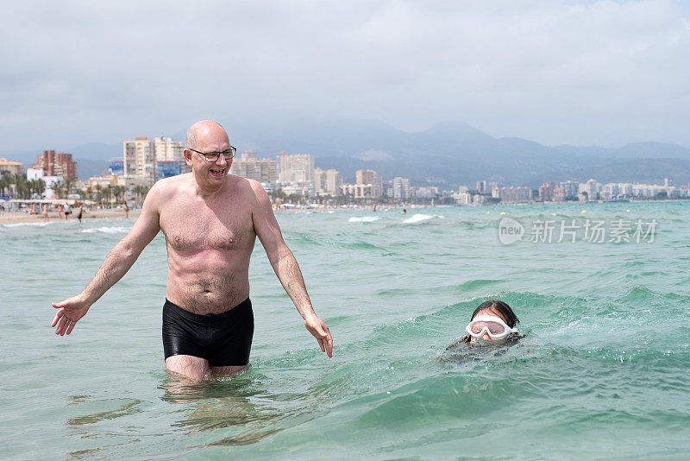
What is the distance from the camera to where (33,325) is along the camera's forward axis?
745cm

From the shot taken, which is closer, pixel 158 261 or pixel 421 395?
pixel 421 395

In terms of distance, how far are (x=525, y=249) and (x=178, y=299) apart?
568 inches

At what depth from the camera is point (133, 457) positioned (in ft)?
10.2

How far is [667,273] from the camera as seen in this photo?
1066 centimetres

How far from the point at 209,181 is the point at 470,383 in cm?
207

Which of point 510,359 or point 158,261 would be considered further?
point 158,261

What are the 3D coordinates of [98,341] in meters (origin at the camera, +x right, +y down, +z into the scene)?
(-2.57, 1.16, 6.64)

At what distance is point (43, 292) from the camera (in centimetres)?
1048

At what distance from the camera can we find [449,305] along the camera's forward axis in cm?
838

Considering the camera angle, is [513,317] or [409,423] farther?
[513,317]

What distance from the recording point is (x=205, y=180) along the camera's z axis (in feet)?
13.4

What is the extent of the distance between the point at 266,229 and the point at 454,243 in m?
17.8

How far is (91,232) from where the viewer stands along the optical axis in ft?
121

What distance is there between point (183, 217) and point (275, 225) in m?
0.61

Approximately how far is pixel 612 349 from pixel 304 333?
3215mm

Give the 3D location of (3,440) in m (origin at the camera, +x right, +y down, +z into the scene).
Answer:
(-1.86, 1.15, 3.47)

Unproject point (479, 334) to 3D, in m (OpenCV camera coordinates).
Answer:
(1.04, 0.80, 4.91)

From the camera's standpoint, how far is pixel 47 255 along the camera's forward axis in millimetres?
18641

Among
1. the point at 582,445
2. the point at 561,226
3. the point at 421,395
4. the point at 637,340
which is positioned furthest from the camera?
the point at 561,226

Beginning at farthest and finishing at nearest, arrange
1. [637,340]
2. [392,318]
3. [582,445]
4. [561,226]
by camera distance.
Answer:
[561,226] > [392,318] > [637,340] > [582,445]

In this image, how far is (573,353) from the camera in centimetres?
489

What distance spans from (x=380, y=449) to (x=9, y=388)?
10.5 ft
